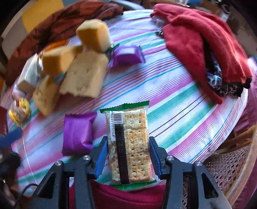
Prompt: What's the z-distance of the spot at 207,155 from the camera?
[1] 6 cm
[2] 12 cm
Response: 2

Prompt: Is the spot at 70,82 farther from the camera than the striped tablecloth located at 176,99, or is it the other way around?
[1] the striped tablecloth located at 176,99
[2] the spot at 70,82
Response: 1

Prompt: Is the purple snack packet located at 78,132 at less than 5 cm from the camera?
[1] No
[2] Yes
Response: 1

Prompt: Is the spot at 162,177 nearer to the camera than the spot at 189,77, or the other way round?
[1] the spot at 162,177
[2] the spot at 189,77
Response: 1

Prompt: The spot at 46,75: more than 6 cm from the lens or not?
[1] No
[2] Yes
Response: 2

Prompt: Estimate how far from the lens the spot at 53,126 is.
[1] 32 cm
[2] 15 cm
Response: 2

